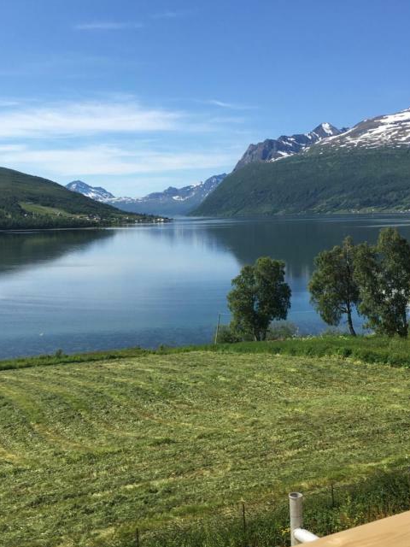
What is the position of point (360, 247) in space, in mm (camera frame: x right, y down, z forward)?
(14388, -2362, 55429)

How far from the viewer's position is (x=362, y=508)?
11573 mm

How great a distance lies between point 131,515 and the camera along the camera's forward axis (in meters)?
14.3

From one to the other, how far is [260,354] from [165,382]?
1208 centimetres

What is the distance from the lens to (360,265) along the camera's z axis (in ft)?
178

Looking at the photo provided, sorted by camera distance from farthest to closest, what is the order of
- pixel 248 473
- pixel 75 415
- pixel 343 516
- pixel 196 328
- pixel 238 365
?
pixel 196 328 > pixel 238 365 > pixel 75 415 > pixel 248 473 > pixel 343 516

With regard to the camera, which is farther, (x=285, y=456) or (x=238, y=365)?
(x=238, y=365)

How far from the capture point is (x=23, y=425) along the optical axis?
25926mm

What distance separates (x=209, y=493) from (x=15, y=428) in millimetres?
13105

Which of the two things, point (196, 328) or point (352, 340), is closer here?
point (352, 340)

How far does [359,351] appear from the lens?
37.8m

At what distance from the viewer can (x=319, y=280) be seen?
58.5 metres

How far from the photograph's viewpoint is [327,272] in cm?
5840

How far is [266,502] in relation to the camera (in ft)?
47.4

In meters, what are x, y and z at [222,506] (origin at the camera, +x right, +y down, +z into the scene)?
(0.44, 5.86, 14.50)

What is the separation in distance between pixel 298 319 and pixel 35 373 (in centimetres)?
4305

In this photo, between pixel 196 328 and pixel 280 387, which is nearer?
pixel 280 387

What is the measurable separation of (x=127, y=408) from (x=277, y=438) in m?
9.80

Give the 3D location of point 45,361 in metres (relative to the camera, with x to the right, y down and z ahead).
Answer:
(-13.45, 7.41, 48.58)

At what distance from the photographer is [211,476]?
1718cm

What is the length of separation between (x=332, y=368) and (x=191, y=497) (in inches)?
865

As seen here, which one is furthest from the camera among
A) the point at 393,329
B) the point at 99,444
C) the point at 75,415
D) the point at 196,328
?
the point at 196,328

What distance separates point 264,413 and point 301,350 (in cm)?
1640
